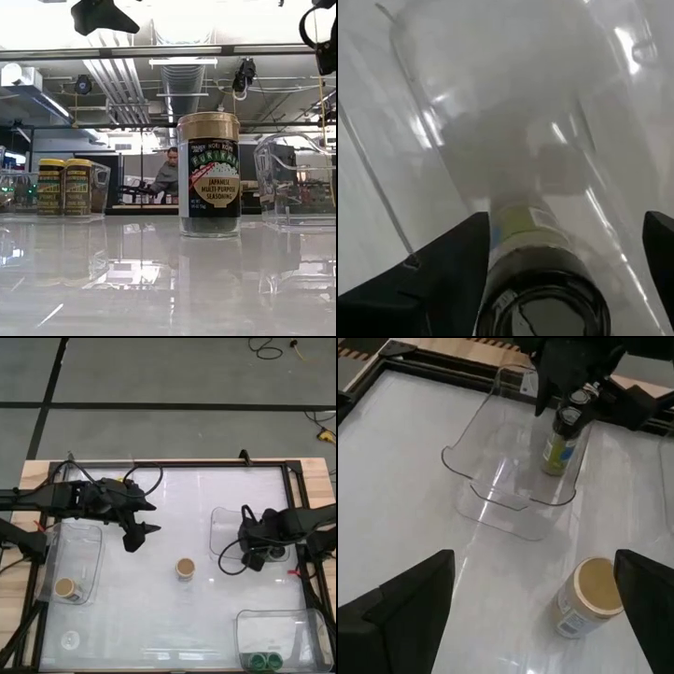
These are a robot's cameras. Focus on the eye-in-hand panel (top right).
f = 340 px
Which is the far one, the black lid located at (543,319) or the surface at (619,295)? surface at (619,295)
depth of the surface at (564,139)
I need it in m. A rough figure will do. 0.21
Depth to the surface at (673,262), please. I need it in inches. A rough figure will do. 3
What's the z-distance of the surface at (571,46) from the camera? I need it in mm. 204
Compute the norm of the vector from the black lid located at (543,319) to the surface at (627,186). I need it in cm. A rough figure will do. 14
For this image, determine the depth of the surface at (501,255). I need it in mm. 124
